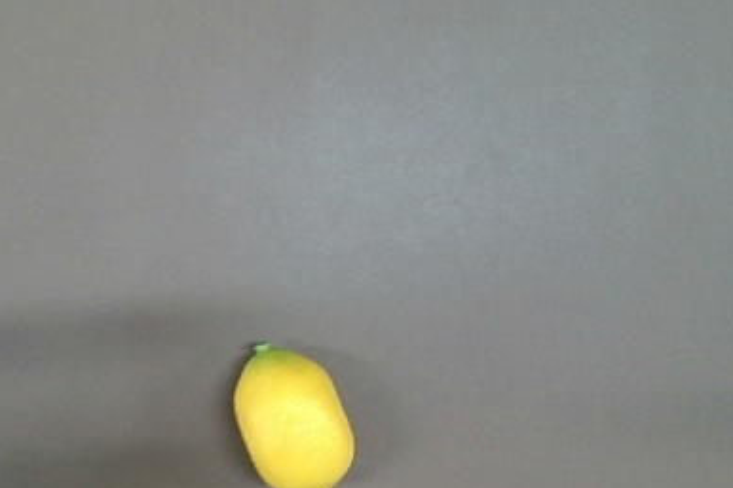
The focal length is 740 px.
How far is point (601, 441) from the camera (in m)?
0.450
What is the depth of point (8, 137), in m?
0.428
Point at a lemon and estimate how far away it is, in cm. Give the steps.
Pixel: (297, 431)
Endpoints: (243, 440), (338, 402)
Size in pixels = √((338 - 243)² + (440 - 402)²) = 102 px
Physical size ≈ 5.7 cm
Depth = focal length × physical size / size in pixels = 740 × 5.7 / 102 = 41.4 cm
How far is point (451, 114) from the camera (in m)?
0.423
